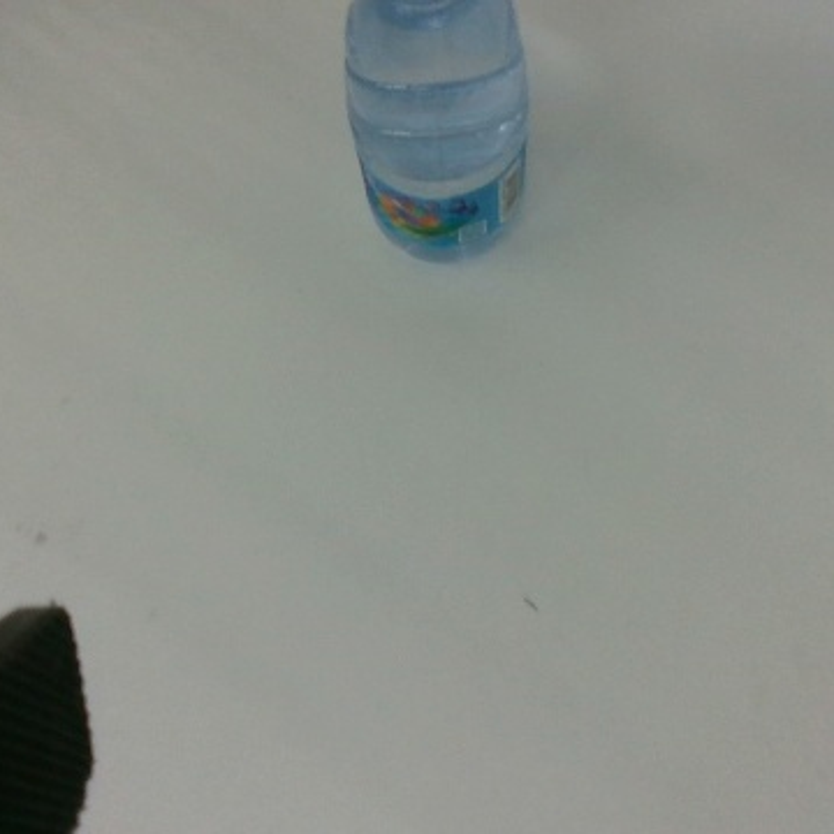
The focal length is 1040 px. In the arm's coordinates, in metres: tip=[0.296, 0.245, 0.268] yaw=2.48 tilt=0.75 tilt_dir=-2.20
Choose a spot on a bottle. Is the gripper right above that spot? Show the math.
Bottle: at (436, 61)
Where the gripper would land: (469, 816)
Error right in the image: about -0.008 m
Error up in the image: about 0.225 m
Image right, in the arm's axes = (cos(yaw), sin(yaw)) = (cos(2.48), sin(2.48)) = (-0.789, 0.614)
Image up, in the arm's axes = (-sin(yaw), cos(yaw)) = (-0.614, -0.789)
Move = error right * image right + error up * image up = -0.008 * (-0.789, 0.614) + 0.225 * (-0.614, -0.789) = (-0.132, -0.182) m
Target = tip + move = (0.296, 0.245) + (-0.132, -0.182) = (0.164, 0.063) m
Length of the move = sqrt((-0.132)^2 + (-0.182)^2) = 0.225 m
Lined up (within 0.02 m)? 0.225 >= 0.02, so no
